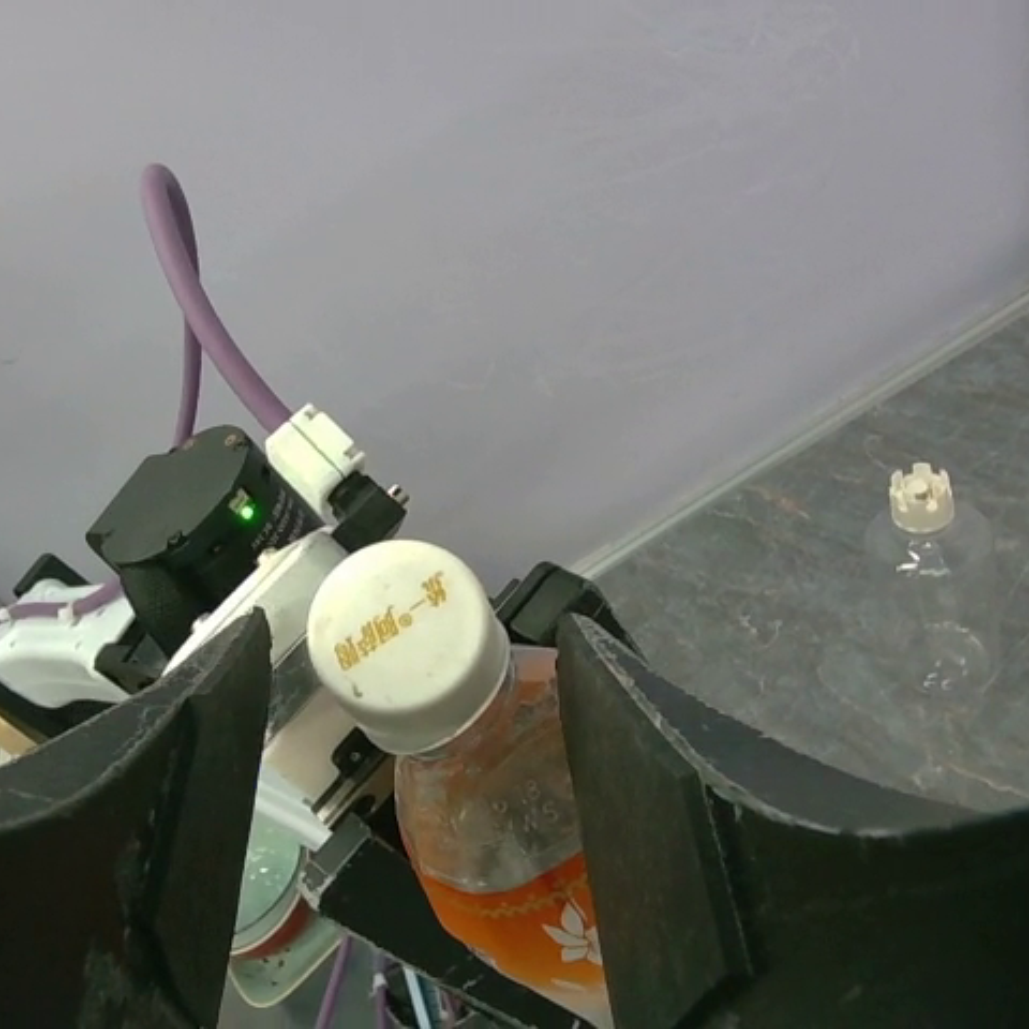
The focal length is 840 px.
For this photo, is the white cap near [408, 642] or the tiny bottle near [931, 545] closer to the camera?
white cap
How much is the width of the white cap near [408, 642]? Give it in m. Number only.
0.029
